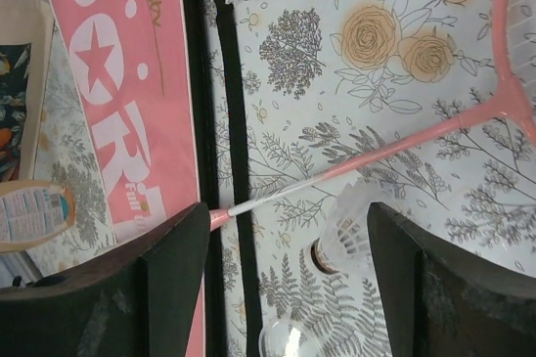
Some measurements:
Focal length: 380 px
Question: my fingertips and the racket shaft located at [414, 143]: how far apart? Reply in plain English.
Answer: Around 4.0 inches to the racket shaft located at [414, 143].

Question: The white shuttlecock located at [350, 237] sits on which side of the fingers, left or right? Reply in plain English.
Answer: right

Question: how far ahead of the gripper tips is the white shuttlecock located at [350, 237] along its axis
Reply in plain English.
Answer: That'd be 1.9 inches.

